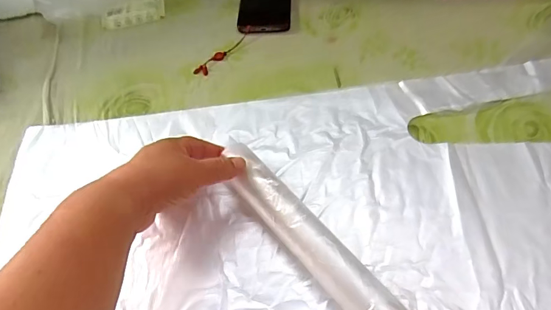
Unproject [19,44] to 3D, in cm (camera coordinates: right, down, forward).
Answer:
(-37.9, -16.3, 61.7)

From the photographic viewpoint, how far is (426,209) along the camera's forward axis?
0.40m

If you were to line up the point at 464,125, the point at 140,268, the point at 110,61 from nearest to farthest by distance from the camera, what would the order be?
1. the point at 140,268
2. the point at 464,125
3. the point at 110,61

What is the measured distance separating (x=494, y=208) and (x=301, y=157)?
20.9 cm

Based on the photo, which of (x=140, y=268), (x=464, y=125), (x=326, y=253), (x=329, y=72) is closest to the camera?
(x=326, y=253)

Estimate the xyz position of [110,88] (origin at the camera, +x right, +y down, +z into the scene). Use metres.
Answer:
(-0.220, -0.089, 0.549)

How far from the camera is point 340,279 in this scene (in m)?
0.33

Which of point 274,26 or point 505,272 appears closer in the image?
point 505,272

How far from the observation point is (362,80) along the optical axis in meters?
0.51

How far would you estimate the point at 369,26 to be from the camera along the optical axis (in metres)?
0.57

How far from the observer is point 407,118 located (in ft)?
1.53

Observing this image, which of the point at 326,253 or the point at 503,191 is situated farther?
the point at 503,191

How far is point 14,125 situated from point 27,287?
0.35 meters

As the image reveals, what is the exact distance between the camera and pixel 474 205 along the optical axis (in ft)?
1.29

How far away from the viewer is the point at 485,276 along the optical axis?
1.158ft

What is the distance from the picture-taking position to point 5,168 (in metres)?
0.48

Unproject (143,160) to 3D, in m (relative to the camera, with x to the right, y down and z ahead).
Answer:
(-0.111, 0.005, 0.341)

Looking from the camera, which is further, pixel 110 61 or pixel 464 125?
pixel 110 61

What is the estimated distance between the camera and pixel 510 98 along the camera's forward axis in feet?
1.51

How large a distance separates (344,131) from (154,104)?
248 millimetres

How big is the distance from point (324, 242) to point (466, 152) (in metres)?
0.20

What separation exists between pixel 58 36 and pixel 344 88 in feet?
1.41

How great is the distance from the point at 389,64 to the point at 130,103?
343 millimetres
